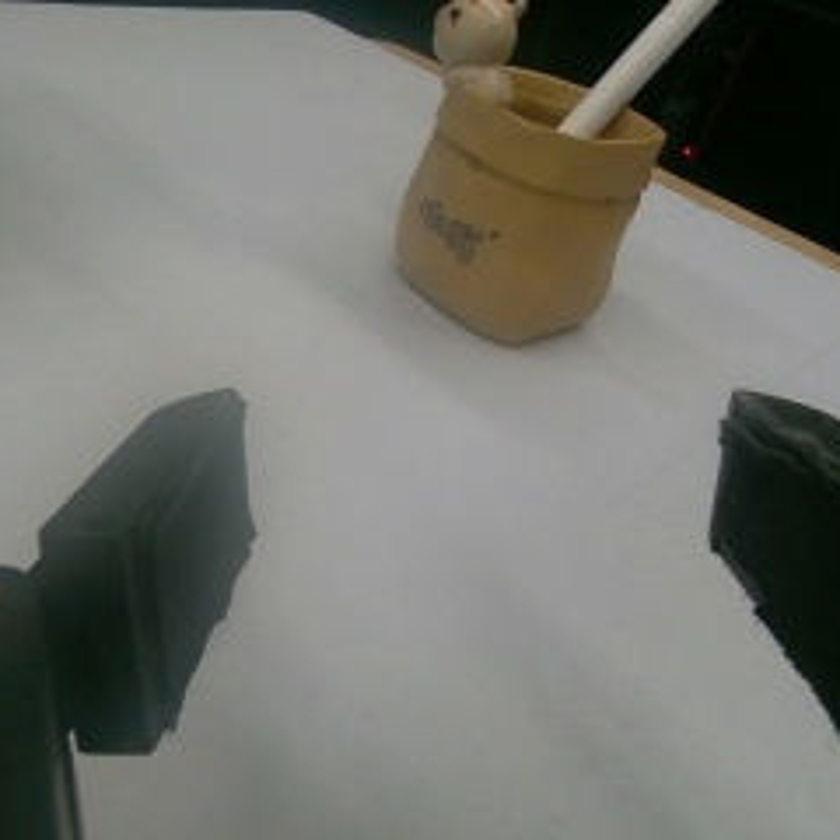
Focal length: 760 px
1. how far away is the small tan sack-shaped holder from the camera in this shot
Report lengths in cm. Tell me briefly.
Roughly 24.4cm.
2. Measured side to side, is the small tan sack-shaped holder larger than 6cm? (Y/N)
Y.
